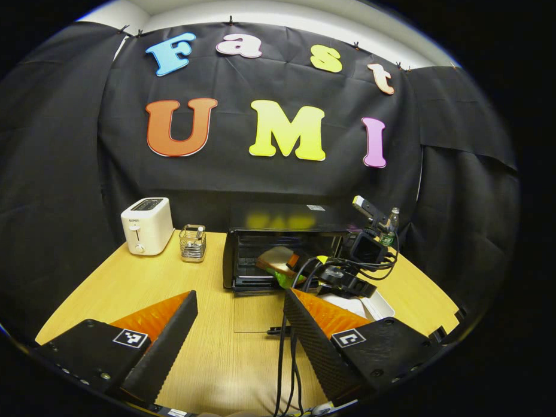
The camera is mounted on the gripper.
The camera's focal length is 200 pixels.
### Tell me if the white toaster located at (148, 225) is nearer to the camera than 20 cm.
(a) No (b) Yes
(a)

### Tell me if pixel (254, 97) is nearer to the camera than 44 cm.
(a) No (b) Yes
(a)

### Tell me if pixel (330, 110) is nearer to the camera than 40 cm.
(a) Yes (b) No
(b)

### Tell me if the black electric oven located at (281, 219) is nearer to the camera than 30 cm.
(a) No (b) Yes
(a)

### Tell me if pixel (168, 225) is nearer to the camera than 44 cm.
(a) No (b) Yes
(a)

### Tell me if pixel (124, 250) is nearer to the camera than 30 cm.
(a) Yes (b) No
(b)

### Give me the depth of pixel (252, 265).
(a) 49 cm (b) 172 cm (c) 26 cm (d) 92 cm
(a)

